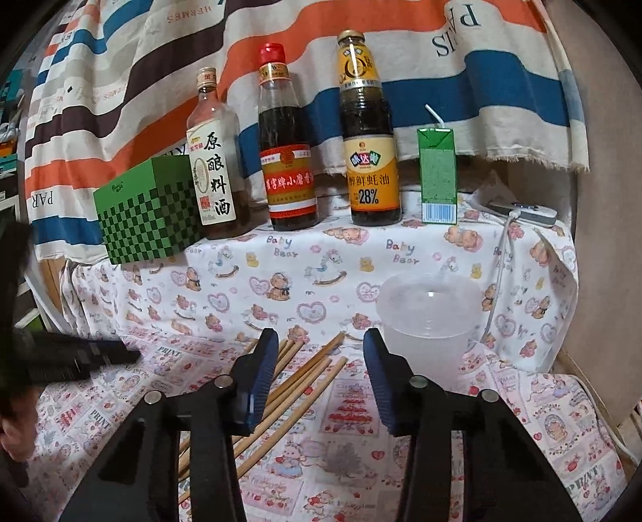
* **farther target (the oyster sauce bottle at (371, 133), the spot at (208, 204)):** spot at (208, 204)
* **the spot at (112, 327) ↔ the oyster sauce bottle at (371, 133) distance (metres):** 0.651
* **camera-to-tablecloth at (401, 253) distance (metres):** 0.251
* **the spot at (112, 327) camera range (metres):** 0.423
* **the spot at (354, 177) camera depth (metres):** 0.255
